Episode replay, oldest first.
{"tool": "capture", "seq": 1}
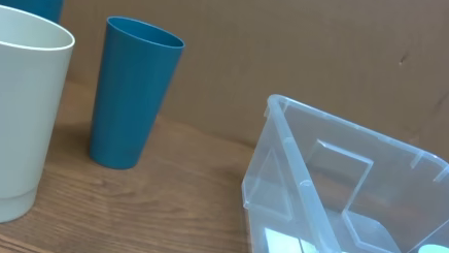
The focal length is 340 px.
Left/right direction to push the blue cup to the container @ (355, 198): right.
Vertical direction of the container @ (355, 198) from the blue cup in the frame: down
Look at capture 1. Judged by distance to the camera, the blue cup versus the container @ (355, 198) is closer.
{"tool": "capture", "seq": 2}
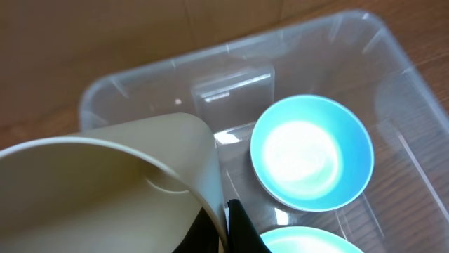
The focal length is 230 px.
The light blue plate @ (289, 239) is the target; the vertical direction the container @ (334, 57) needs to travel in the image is down.
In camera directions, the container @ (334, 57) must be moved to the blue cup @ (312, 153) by 2 cm to the left, 11 cm down and 1 cm forward.
